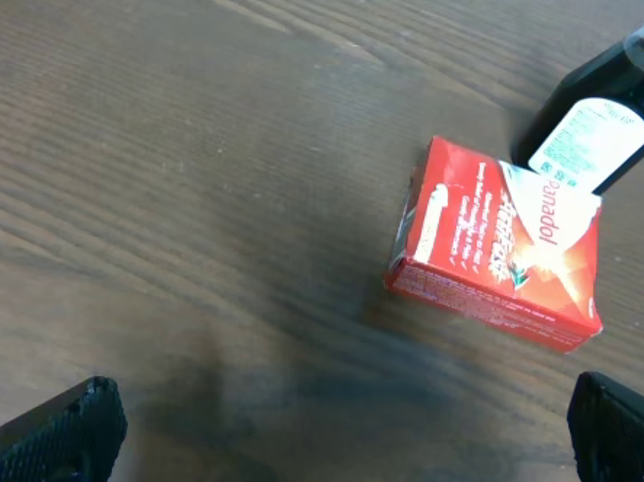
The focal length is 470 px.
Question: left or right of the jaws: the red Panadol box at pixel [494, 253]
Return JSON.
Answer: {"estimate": "right"}

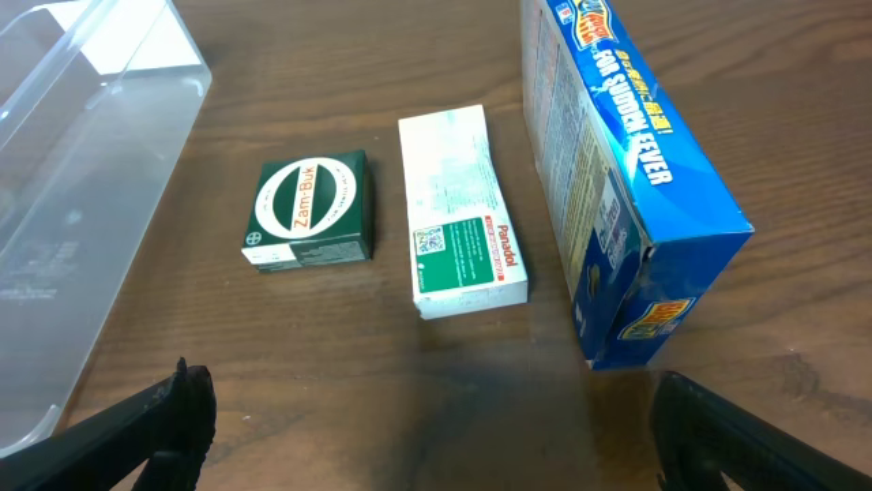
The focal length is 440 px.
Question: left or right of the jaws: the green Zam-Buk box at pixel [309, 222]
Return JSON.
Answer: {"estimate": "left"}

